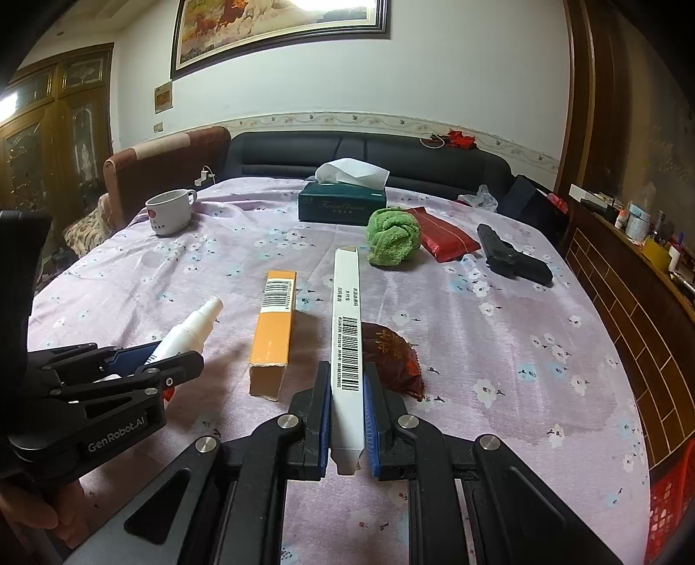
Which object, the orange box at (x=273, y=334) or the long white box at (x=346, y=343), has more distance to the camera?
The orange box.
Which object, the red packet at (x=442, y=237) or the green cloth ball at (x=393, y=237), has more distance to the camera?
The red packet.
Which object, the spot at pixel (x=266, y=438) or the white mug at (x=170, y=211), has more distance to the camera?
The white mug at (x=170, y=211).
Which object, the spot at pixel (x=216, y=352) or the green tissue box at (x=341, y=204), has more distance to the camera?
The green tissue box at (x=341, y=204).
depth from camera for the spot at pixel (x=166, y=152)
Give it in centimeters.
118.5 cm.
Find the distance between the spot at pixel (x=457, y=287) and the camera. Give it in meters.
0.302 m.
